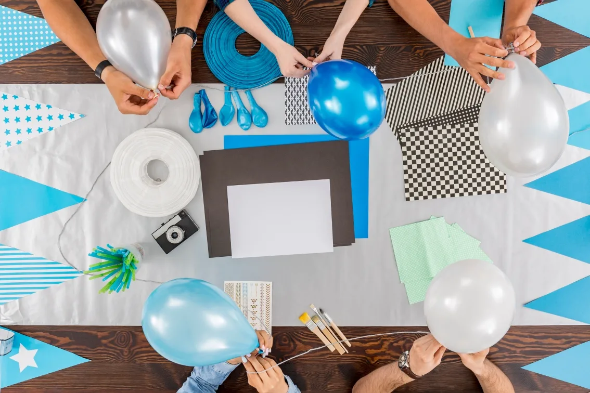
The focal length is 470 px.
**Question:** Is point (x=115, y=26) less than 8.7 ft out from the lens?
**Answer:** Yep.

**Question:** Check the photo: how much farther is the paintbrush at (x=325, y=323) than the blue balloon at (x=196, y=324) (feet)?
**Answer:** 1.0 ft.

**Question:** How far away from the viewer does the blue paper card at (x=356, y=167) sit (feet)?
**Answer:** 4.5 ft.

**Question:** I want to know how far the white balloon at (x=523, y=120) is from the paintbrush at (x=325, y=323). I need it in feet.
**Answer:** 2.5 ft.

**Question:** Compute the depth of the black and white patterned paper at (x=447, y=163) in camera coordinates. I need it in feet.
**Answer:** 4.5 ft.

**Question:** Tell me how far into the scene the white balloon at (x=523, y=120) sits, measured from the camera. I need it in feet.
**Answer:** 3.6 ft.

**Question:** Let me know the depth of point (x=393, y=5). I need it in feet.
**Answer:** 4.4 ft.

